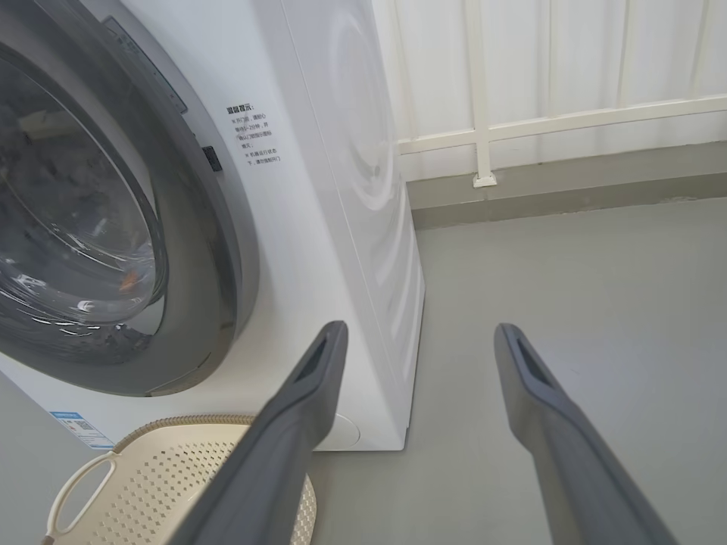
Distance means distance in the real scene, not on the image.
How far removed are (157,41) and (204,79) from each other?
3.9 cm

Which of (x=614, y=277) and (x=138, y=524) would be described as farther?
(x=614, y=277)

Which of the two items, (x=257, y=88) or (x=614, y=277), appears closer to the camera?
(x=257, y=88)

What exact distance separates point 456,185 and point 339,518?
0.856 m

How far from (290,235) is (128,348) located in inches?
9.16

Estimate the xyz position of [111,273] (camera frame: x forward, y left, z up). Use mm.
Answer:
(493, 315, -1)

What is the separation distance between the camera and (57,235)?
1.521 ft

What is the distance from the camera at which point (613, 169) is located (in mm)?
916

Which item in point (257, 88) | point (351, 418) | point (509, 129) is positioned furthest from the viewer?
point (509, 129)

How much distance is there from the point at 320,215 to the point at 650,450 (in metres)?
0.492

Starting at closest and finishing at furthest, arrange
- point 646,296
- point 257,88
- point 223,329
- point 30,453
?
point 257,88 < point 223,329 < point 646,296 < point 30,453

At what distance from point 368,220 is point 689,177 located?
89.6cm

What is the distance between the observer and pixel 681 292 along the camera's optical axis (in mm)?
605

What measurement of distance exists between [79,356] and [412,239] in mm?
498

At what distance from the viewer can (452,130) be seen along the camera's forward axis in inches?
38.48

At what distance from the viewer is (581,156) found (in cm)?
99.5

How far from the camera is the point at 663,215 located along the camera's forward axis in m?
0.807

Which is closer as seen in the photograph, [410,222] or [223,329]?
[223,329]

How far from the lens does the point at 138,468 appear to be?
1.723 ft

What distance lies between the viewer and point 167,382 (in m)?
0.410

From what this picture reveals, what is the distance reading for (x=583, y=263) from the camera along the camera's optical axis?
2.457 ft

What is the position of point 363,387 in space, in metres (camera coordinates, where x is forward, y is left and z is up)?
(0.434, 0.000, -0.136)

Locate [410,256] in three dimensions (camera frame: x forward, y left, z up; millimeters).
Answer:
(653, -84, 29)
